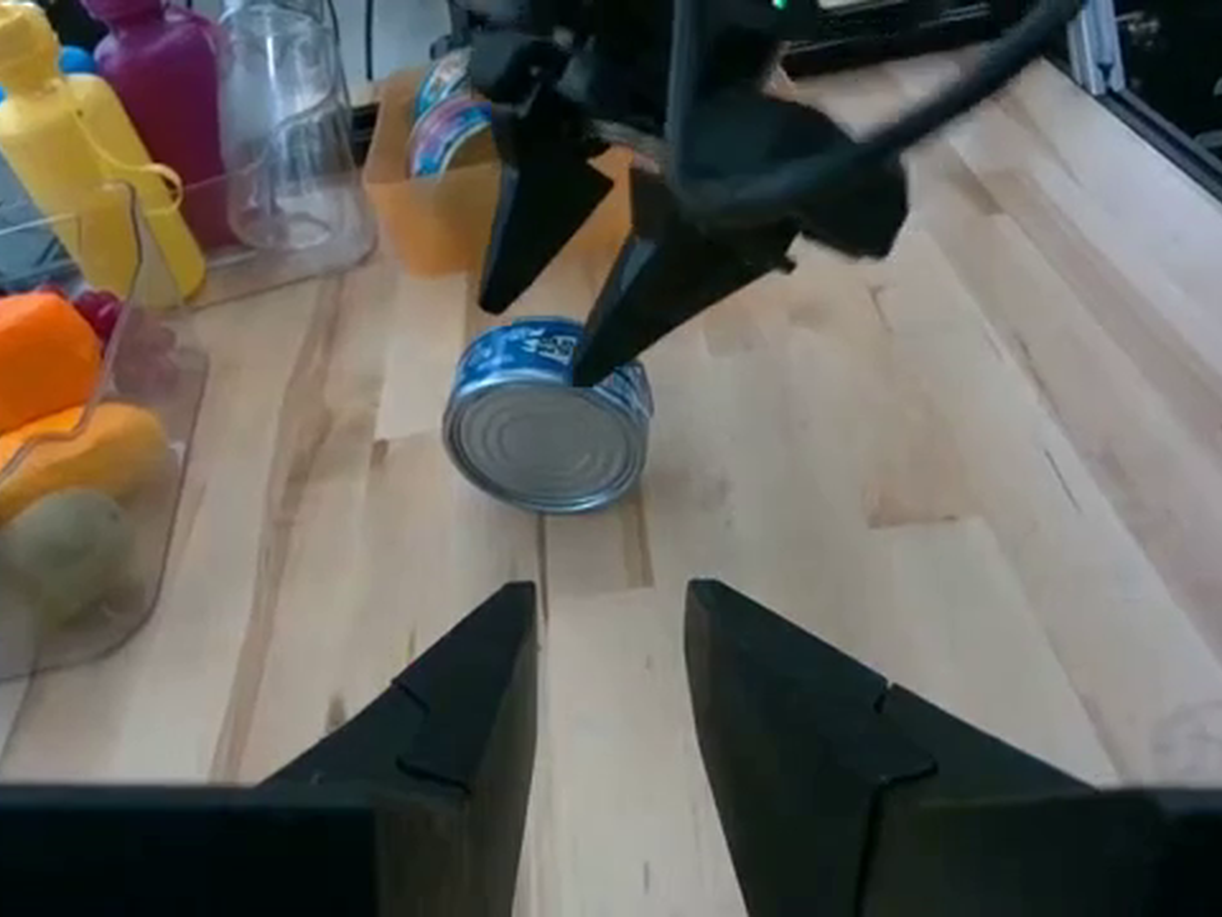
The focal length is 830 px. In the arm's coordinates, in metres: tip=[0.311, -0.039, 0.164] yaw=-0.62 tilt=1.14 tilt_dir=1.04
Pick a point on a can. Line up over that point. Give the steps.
Can: pixel (546, 436)
Going straight down, the gripper lands: below the picture
Gap right in the picture ≈ -0.033 m
Gap up in the picture ≈ 0.174 m
Picture right, in the arm's axes = (cos(yaw), sin(yaw)) = (cos(-0.62), sin(-0.62)) = (0.814, -0.581)
Picture up, in the arm's axes = (-sin(yaw), cos(yaw)) = (0.581, 0.814)
Move = gap right * picture right + gap up * picture up = -0.033 * (0.814, -0.581) + 0.174 * (0.581, 0.814) = (0.074, 0.161) m
Goal = tip + move = (0.311, -0.039) + (0.074, 0.161) = (0.385, 0.122) m
Distance to move = sqrt(0.074^2 + 0.161^2) = 0.177 m
Already lined up (within 0.02 m)? 0.177 >= 0.02, so no
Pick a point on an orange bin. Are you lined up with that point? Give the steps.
Orange bin: pixel (434, 207)
Going straight down, the gripper lands: below the picture
Gap right in the picture ≈ -0.099 m
Gap up in the picture ≈ 0.381 m
Picture right, in the arm's axes = (cos(yaw), sin(yaw)) = (cos(-0.62), sin(-0.62)) = (0.814, -0.581)
Picture up, in the arm's axes = (-sin(yaw), cos(yaw)) = (0.581, 0.814)
Move = gap right * picture right + gap up * picture up = -0.099 * (0.814, -0.581) + 0.381 * (0.581, 0.814) = (0.141, 0.368) m
Goal = tip + move = (0.311, -0.039) + (0.141, 0.368) = (0.452, 0.329) m
Distance to move = sqrt(0.141^2 + 0.368^2) = 0.394 m
Lined up (within 0.02 m)? 0.394 >= 0.02, so no
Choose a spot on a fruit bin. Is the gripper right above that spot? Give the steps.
Fruit bin: pixel (36, 556)
Going straight down, the gripper lands: below the picture
Gap right in the picture ≈ -0.244 m
Gap up in the picture ≈ 0.144 m
Picture right, in the arm's axes = (cos(yaw), sin(yaw)) = (cos(-0.62), sin(-0.62)) = (0.814, -0.581)
Picture up, in the arm's axes = (-sin(yaw), cos(yaw)) = (0.581, 0.814)
Move = gap right * picture right + gap up * picture up = -0.244 * (0.814, -0.581) + 0.144 * (0.581, 0.814) = (-0.115, 0.259) m
Goal = tip + move = (0.311, -0.039) + (-0.115, 0.259) = (0.196, 0.220) m
Distance to move = sqrt((-0.115)^2 + 0.259^2) = 0.283 m
Lined up (within 0.02 m)? 0.283 >= 0.02, so no
